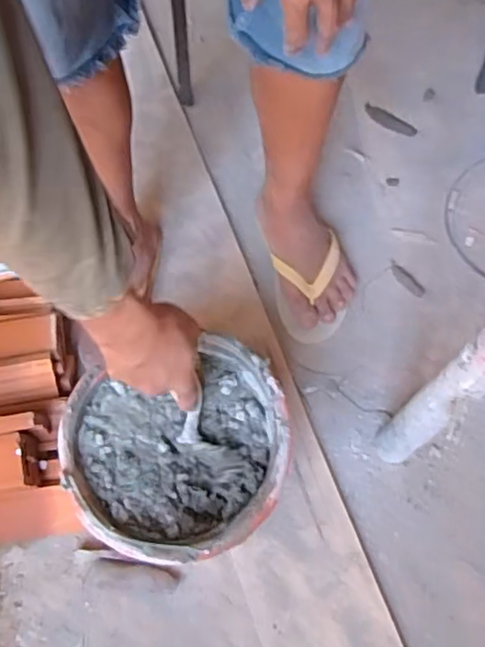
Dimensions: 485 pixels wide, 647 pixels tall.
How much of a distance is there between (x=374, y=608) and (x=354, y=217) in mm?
544

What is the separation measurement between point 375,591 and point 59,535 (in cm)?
37.7

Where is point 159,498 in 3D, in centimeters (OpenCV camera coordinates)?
(-8.9, 18.5, 64.6)

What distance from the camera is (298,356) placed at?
85.1 centimetres

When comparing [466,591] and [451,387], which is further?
[466,591]

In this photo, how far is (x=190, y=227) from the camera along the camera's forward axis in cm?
94.6

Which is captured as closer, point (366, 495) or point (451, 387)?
point (451, 387)

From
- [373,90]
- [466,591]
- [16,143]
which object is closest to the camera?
[16,143]

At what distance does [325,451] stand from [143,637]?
308 millimetres

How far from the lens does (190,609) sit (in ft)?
2.346

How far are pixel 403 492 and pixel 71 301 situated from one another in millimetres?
509

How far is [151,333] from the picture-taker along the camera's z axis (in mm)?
498

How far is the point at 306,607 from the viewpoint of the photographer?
0.701 metres

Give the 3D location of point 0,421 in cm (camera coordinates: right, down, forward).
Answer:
(-27.7, 11.2, 69.1)

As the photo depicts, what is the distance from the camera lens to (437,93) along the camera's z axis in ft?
3.452

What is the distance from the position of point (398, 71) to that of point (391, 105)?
75 millimetres

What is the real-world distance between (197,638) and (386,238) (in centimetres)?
59.7

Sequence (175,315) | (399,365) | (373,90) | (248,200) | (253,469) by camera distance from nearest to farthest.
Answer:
1. (175,315)
2. (253,469)
3. (399,365)
4. (248,200)
5. (373,90)

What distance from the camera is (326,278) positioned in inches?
33.82

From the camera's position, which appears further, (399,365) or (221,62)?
(221,62)

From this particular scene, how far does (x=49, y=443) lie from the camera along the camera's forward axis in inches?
29.27

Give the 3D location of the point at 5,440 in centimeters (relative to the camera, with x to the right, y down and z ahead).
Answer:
(-27.1, 13.3, 68.7)

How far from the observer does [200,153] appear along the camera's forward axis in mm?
994
